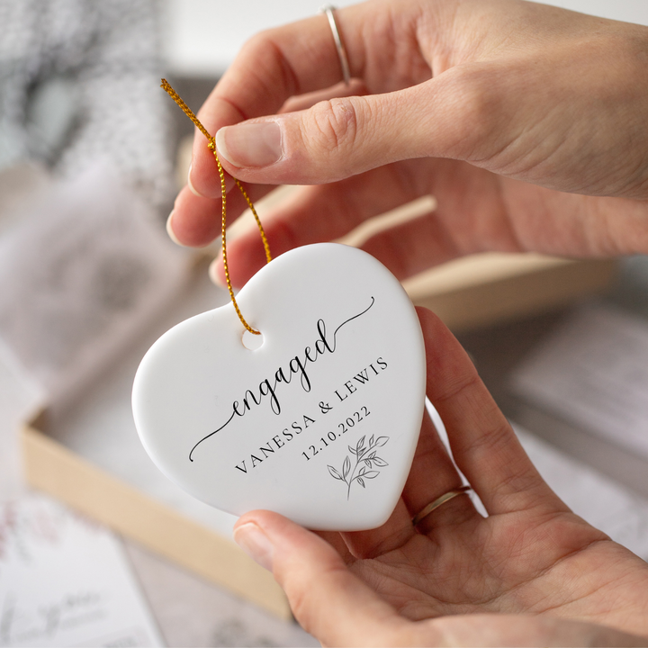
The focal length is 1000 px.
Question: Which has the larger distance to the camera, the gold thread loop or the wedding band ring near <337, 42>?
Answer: wedding band ring

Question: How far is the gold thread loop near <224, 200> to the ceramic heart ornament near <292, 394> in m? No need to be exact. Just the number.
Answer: 0.04

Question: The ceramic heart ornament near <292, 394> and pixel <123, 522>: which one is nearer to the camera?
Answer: ceramic heart ornament near <292, 394>

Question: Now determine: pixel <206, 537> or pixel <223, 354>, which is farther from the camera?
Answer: pixel <206, 537>

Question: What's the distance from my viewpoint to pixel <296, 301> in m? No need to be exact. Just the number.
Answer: 0.21

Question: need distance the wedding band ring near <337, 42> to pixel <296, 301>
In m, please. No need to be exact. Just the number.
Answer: 0.08

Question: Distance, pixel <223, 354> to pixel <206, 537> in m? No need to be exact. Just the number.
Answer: 0.07

